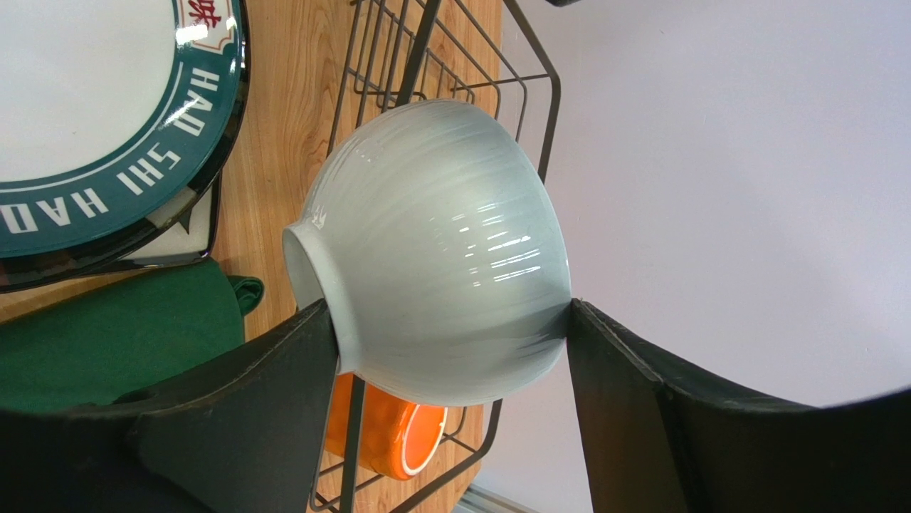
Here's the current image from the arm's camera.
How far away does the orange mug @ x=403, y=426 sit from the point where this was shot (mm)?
328
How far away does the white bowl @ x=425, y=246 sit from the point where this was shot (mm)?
127
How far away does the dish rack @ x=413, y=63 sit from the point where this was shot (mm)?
280
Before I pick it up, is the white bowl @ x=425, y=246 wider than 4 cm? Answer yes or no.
yes
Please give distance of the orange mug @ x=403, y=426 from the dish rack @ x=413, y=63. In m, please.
0.245
